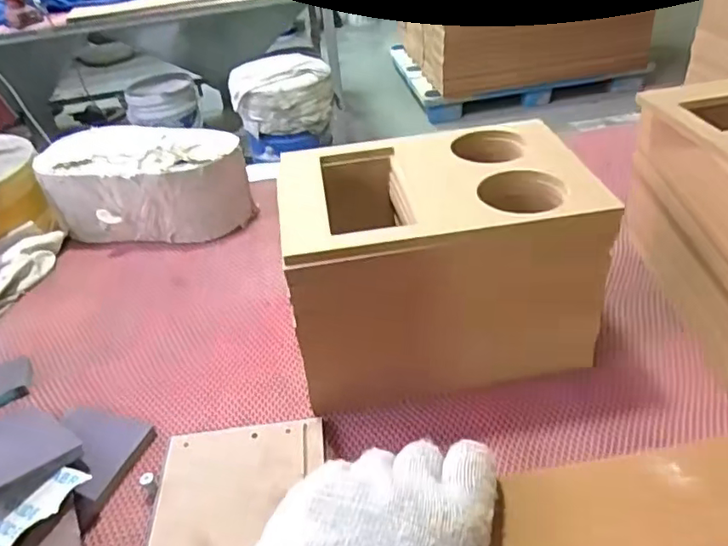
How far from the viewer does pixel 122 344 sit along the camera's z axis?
0.691 m

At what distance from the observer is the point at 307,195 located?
55.0 centimetres

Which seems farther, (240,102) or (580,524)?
(240,102)

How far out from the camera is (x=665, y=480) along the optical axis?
277mm

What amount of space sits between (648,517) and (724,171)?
13.62 inches

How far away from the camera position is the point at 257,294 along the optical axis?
2.381 ft

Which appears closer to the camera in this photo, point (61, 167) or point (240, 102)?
point (61, 167)

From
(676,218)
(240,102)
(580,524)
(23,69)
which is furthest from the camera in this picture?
(23,69)

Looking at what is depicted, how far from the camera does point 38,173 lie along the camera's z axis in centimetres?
80.9

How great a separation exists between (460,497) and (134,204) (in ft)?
2.241

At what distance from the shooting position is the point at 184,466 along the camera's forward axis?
53.0 cm

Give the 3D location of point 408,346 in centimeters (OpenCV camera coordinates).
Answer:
(4.1, 6.8, 54.9)

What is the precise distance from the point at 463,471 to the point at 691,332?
1.436ft

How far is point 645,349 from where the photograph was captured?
60.0cm

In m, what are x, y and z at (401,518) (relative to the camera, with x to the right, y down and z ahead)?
(0.015, 0.099, 0.239)

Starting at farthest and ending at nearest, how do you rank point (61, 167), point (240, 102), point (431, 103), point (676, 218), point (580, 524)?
1. point (431, 103)
2. point (240, 102)
3. point (61, 167)
4. point (676, 218)
5. point (580, 524)

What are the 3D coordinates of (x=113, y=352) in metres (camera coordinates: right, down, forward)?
(-0.287, 0.091, 0.681)

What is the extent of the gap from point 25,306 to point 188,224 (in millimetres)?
228

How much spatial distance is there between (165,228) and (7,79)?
179.6 centimetres

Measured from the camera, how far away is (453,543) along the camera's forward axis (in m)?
0.233

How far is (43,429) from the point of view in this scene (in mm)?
564

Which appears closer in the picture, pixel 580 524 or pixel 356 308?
pixel 580 524

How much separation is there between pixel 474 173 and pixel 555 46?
2.103 m
